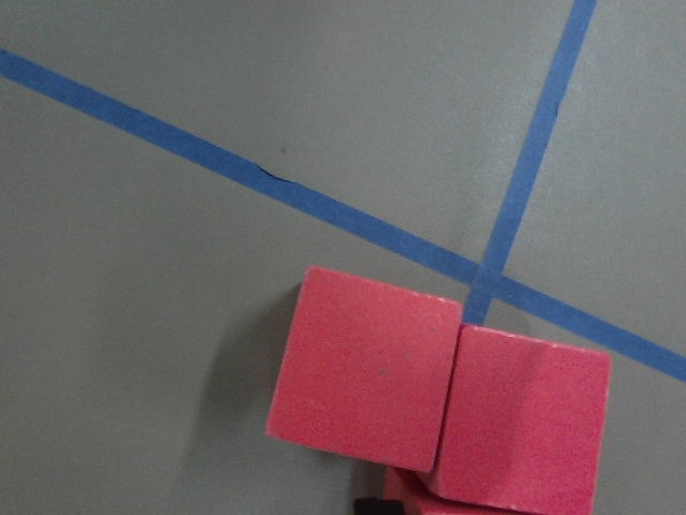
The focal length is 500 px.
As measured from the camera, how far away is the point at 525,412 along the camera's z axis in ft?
0.49

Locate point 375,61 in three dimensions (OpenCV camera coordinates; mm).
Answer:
(14, -84, 210)

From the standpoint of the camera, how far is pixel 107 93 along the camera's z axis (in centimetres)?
19.8

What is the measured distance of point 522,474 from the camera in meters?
0.15

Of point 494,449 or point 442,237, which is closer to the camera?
point 494,449

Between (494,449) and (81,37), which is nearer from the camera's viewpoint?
(494,449)

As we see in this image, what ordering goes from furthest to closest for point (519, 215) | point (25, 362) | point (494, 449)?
point (519, 215) → point (25, 362) → point (494, 449)

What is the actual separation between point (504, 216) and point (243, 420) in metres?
0.13

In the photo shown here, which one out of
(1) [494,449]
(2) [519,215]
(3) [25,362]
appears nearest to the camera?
(1) [494,449]

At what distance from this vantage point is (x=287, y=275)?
0.20 meters

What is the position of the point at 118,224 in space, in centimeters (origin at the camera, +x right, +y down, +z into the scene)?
(-8.7, -1.3, 19.2)

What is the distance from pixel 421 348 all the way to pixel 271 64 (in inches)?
5.22

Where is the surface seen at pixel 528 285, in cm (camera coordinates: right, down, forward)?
(7.7, 1.1, 20.5)

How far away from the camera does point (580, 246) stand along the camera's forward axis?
20.9 cm

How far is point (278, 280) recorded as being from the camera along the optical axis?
19.5cm

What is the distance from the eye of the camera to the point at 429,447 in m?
0.14

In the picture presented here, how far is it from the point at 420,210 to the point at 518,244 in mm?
43

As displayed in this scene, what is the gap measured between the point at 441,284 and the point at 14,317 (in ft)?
0.53

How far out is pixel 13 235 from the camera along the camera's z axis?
0.615 feet

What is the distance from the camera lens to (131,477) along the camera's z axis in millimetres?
181

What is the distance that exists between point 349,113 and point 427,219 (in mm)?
54

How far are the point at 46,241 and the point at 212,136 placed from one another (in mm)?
75
